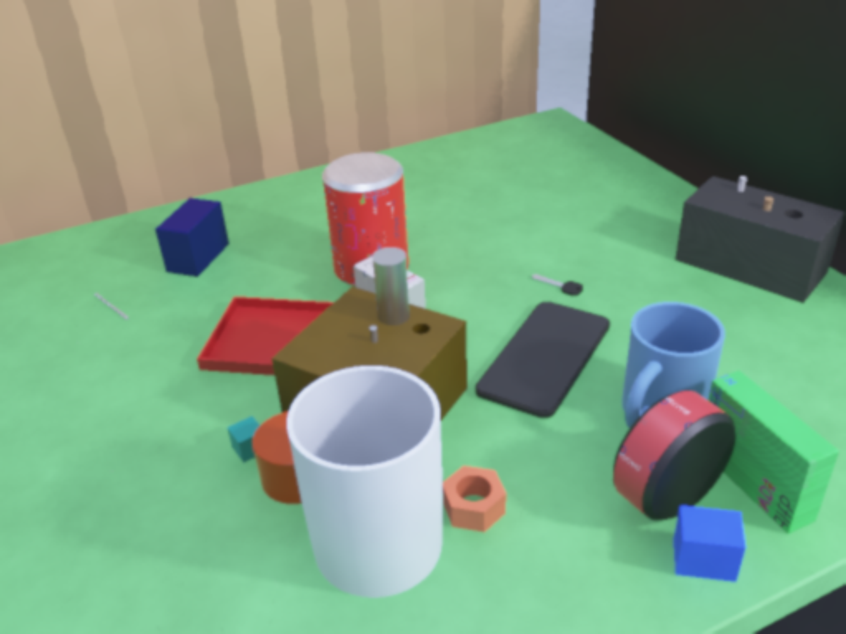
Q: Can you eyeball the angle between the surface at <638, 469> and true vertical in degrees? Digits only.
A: 20
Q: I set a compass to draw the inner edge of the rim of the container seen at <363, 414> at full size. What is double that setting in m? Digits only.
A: 0.084
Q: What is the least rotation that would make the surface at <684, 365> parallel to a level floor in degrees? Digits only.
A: 90
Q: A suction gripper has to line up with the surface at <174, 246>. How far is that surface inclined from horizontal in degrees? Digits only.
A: 90
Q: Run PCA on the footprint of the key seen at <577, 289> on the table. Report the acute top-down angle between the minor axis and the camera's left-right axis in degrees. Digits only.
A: 55
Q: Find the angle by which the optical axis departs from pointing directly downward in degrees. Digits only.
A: 54
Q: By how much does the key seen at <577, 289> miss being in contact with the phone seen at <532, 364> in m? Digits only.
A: 0.025
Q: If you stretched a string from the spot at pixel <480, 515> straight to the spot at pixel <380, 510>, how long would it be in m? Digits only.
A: 0.102
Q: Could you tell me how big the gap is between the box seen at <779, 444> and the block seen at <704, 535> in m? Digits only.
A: 0.039
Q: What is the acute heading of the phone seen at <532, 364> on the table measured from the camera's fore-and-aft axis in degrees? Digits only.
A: 31
